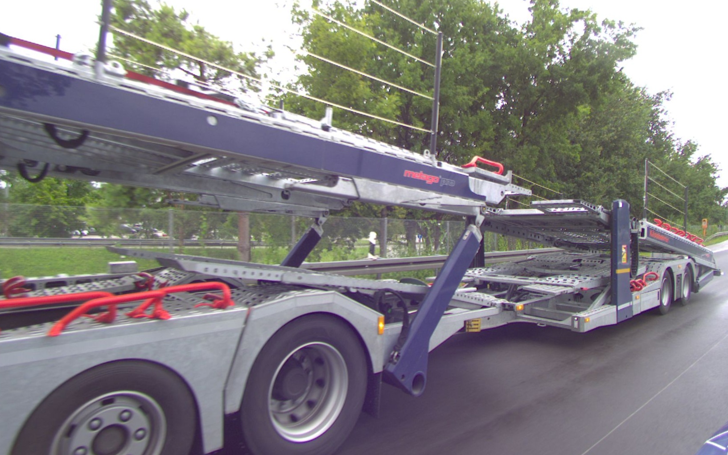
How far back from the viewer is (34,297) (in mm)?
3281

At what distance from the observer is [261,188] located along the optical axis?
17.0ft

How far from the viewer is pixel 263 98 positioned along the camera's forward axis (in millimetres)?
2719

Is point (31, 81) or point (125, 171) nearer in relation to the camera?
point (31, 81)

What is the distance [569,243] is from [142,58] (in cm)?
1025

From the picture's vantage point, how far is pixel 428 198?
3.42 metres

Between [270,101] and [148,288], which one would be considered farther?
[148,288]

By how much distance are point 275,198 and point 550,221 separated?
5224mm

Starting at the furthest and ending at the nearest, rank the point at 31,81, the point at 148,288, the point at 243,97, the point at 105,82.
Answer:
the point at 148,288 → the point at 243,97 → the point at 105,82 → the point at 31,81

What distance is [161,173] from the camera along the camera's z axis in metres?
4.46

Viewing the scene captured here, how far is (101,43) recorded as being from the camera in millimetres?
1988

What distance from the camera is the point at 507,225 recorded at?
8.48m

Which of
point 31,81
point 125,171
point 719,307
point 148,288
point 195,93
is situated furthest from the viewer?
point 719,307

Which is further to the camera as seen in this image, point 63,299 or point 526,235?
point 526,235

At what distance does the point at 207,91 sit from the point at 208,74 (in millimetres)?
84

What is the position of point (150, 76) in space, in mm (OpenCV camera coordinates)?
(-1011, -688, 2090)

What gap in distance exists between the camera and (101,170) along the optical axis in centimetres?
411

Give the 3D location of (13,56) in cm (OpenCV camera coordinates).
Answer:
(-139, -66, 176)

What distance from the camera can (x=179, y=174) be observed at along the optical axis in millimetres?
4459

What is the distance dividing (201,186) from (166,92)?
2.74m

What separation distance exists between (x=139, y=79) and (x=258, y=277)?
3.42 m

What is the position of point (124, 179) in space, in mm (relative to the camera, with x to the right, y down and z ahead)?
(-2304, -441, 4249)

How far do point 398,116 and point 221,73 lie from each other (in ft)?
4.35
